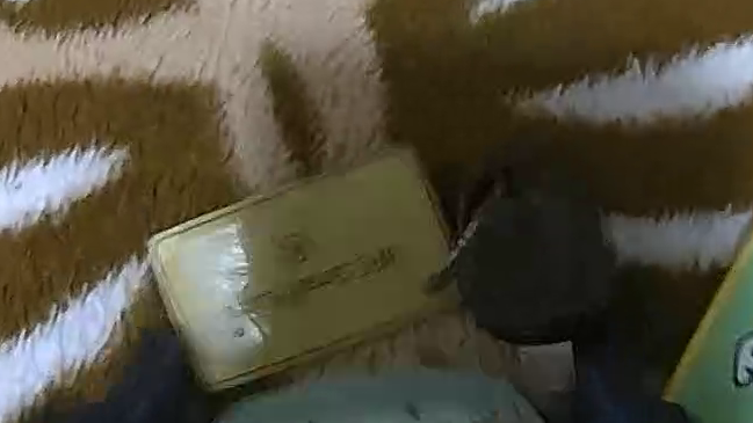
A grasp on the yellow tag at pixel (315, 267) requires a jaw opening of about 27 millimetres.
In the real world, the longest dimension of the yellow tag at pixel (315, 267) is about 47 millimetres.
